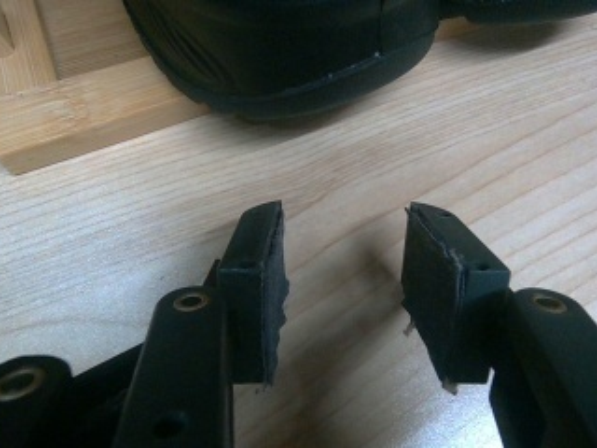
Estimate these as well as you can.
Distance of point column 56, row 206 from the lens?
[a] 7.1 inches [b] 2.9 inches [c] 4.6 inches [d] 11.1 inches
c
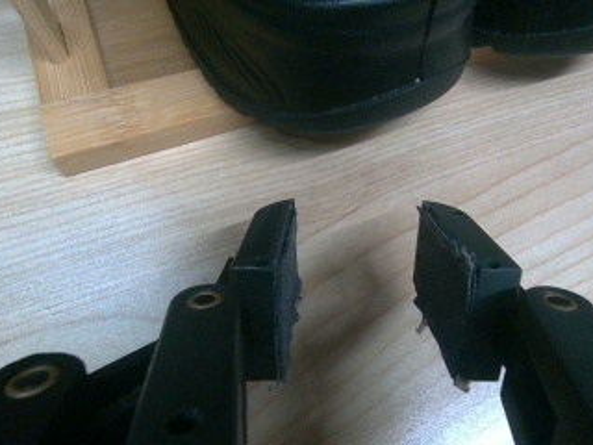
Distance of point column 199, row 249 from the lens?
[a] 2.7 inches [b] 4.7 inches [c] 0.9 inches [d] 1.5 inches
b
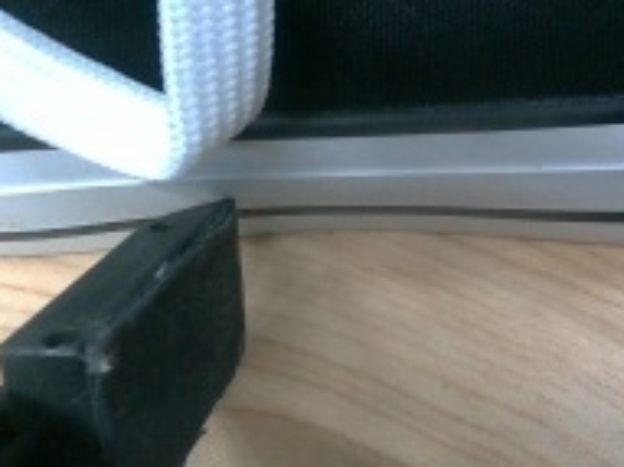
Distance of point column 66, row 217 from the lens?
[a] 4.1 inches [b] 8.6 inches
a
